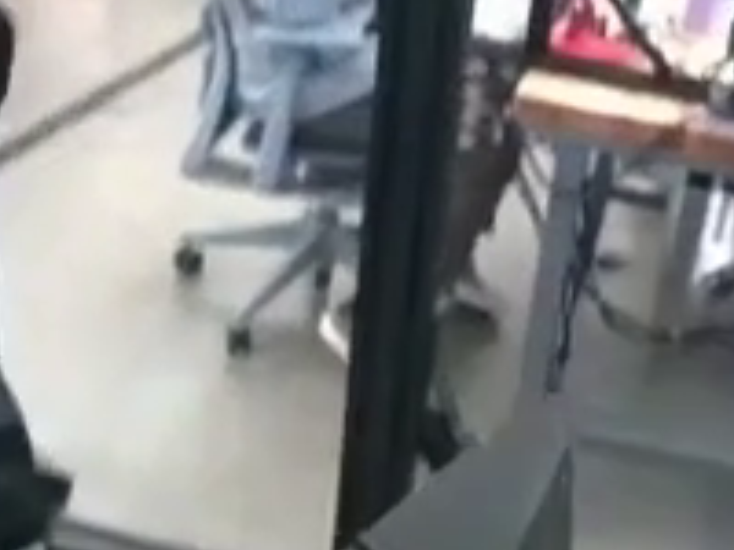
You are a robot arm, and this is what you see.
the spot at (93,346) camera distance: 2.71 metres
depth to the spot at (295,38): 2.36 metres
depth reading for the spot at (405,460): 0.66 metres
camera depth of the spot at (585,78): 1.95 metres
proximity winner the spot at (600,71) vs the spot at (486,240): The spot at (600,71)
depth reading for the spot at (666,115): 1.84 metres
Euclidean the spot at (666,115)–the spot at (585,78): 0.17 metres
